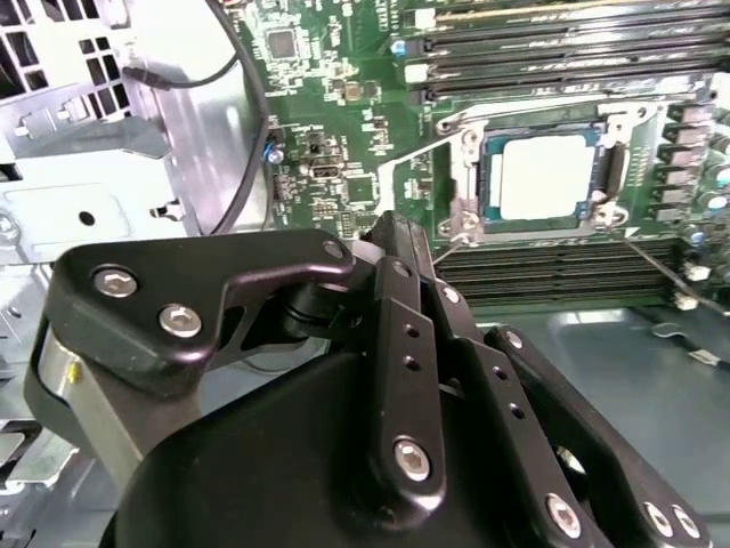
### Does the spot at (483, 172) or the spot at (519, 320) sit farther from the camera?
The spot at (519, 320).

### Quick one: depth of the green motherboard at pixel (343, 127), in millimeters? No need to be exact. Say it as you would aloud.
Two hundred twenty-eight millimetres.

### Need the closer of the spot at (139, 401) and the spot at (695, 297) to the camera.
The spot at (139, 401).

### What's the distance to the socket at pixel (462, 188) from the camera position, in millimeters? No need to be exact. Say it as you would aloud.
Two hundred thirty-four millimetres.

